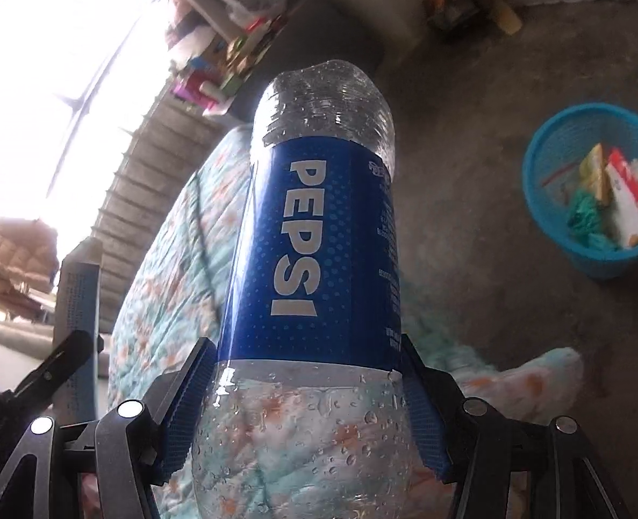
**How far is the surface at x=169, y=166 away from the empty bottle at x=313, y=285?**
242.2 cm

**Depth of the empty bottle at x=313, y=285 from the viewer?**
9.0 cm

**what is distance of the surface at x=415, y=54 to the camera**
98.2 cm

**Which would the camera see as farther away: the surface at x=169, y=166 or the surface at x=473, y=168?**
the surface at x=169, y=166

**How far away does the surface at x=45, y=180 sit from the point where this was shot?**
177.0 cm

